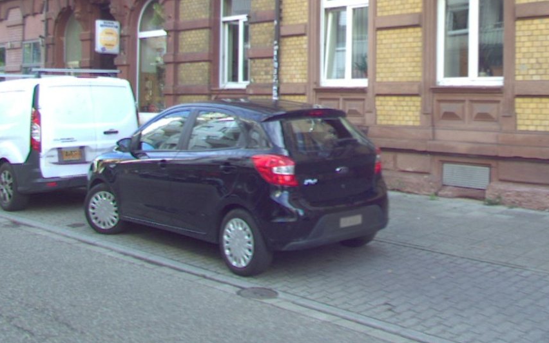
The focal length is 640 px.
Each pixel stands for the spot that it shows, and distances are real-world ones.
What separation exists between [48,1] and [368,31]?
10.8 meters

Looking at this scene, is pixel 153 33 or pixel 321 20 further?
pixel 153 33

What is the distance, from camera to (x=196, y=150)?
654cm

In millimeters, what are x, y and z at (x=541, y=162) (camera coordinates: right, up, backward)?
(3618, 105, -8411)

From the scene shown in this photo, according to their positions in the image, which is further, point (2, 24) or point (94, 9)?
point (2, 24)

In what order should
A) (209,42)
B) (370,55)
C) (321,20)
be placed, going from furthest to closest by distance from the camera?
(209,42), (321,20), (370,55)

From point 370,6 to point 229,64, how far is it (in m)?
4.52

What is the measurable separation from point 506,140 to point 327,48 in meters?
3.97

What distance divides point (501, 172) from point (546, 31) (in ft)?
6.61

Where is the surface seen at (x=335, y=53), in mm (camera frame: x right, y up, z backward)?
(1154, 2155, -11875)

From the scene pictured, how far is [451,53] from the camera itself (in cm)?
1010

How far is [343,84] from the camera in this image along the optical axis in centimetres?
1117

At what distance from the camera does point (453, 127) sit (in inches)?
373

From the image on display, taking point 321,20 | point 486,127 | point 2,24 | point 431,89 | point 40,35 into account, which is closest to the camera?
point 486,127

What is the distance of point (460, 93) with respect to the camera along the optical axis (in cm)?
930

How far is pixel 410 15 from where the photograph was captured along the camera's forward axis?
9825 mm

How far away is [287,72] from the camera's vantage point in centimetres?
1197

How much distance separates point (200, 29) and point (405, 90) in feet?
18.0

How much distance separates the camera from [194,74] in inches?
553

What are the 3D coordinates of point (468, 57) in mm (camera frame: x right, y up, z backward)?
(3197, 1803, -10208)

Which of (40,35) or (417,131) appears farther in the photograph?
(40,35)

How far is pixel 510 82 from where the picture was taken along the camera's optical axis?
8695 millimetres

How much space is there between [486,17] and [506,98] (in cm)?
170
